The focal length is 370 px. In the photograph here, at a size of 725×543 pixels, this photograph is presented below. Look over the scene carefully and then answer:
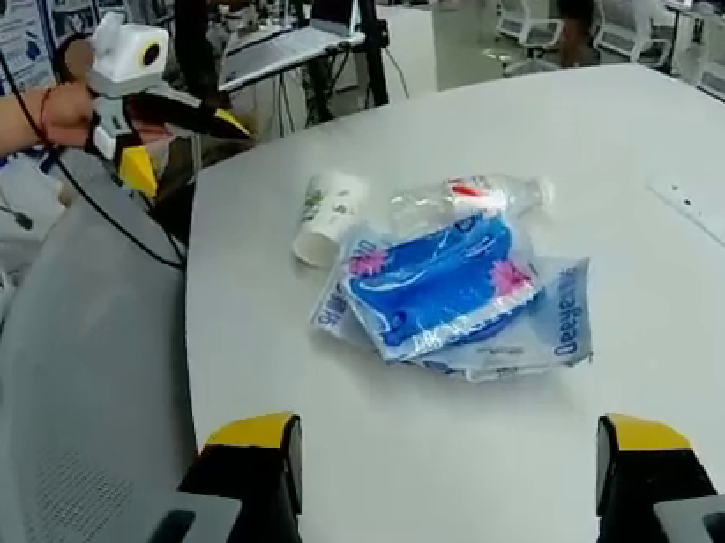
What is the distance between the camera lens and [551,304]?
245 millimetres

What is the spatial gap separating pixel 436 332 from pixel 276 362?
14.7 cm

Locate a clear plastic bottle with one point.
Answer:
(468,203)

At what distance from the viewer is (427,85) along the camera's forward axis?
6.589 feet

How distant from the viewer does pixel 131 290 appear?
355 millimetres

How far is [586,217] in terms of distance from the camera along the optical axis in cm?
35.5

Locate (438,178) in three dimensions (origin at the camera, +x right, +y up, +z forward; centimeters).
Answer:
(9.5, 11.8, 45.8)

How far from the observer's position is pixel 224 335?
349mm

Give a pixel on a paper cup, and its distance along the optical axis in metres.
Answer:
(323,217), 0.353 metres

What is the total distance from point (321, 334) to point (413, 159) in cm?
29.7

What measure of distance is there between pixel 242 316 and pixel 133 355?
0.12 m

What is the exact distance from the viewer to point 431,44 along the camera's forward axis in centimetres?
183.6

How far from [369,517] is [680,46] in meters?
4.04

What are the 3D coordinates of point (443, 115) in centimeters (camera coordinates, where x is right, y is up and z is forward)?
(13.3, 27.1, 59.6)

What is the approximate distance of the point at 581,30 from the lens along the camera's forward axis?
2.35 m

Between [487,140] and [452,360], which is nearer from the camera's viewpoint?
[452,360]

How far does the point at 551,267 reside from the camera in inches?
10.82

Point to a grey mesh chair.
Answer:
[69,406]

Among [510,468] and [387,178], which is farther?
[387,178]

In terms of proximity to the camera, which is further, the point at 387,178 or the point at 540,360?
the point at 387,178
